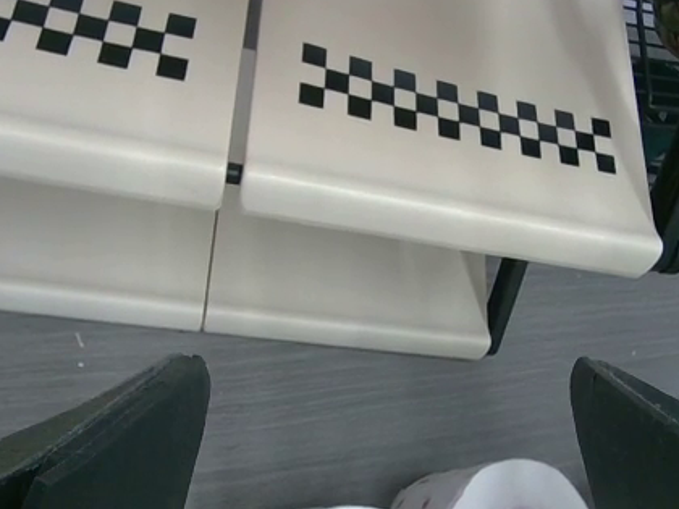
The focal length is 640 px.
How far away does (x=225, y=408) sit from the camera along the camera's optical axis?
0.47m

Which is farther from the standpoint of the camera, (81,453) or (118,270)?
(118,270)

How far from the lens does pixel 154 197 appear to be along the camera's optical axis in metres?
0.29

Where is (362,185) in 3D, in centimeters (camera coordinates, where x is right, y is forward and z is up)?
(1.1, 29.9, 3.2)

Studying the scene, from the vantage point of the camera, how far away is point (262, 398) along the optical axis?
1.566 ft

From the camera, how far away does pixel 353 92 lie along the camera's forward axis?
0.32 metres

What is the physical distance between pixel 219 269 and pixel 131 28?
212mm

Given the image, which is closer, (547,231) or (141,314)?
(547,231)

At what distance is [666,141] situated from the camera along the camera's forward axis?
583 millimetres

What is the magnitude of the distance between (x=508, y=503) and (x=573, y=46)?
28.3 centimetres

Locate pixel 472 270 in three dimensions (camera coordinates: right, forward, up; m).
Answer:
(0.115, 0.538, -0.014)

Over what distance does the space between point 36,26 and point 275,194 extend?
0.405 feet

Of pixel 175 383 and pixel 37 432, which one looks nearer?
pixel 37 432

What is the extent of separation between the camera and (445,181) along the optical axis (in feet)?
1.03

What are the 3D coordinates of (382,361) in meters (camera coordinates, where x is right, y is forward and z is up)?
(0.035, 0.513, -0.087)

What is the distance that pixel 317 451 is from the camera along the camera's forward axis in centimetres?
47.2

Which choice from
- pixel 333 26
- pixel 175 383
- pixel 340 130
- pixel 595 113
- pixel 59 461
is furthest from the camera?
pixel 595 113

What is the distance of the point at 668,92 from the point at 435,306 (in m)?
0.31

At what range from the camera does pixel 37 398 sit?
44.0 cm

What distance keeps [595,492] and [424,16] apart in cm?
29.2

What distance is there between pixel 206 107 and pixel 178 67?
0.02 metres

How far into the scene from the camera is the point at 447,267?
0.53 metres

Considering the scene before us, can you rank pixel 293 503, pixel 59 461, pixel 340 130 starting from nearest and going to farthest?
pixel 59 461 < pixel 340 130 < pixel 293 503
